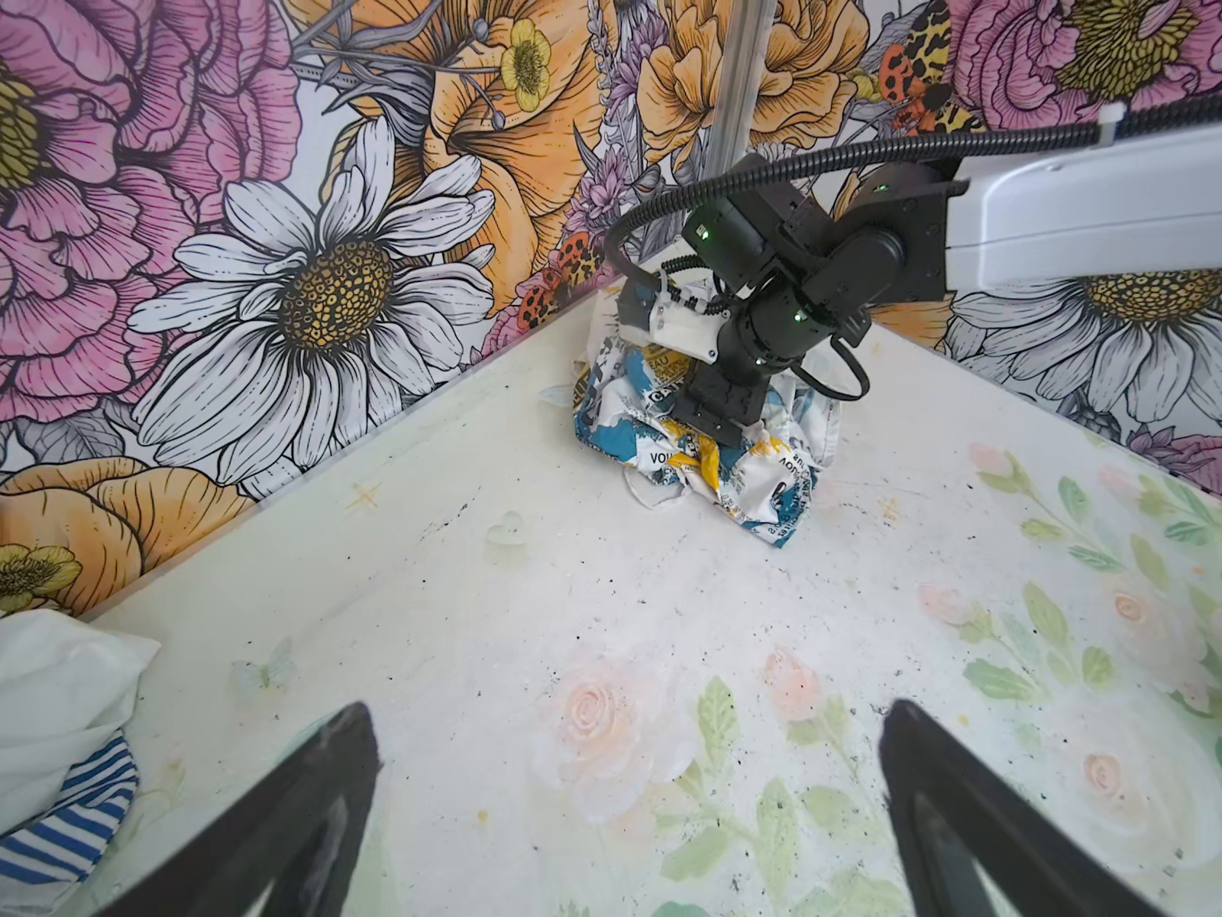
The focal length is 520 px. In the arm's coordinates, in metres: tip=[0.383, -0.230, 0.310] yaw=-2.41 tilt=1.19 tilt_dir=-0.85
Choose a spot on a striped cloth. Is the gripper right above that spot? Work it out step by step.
Striped cloth: at (21, 876)
Going straight down, the gripper lands at: (610, 877)
Gap right in the image ≈ -0.314 m
Gap up in the image ≈ -0.001 m
Image right, in the arm's axes = (cos(yaw), sin(yaw)) = (cos(-2.41), sin(-2.41)) = (-0.744, -0.668)
Image up, in the arm's axes = (-sin(yaw), cos(yaw)) = (0.668, -0.744)
Move = gap right × image right + gap up × image up = -0.314 × (-0.744, -0.668) + (-0.001) × (0.668, -0.744) = (0.233, 0.210) m
Goal = tip + move = (0.383, -0.230) + (0.233, 0.210) = (0.616, -0.020) m
Length of the move = √(0.233² + 0.210²) = 0.314 m
Lined up (within 0.02 m)? 0.314 ≥ 0.02, so no
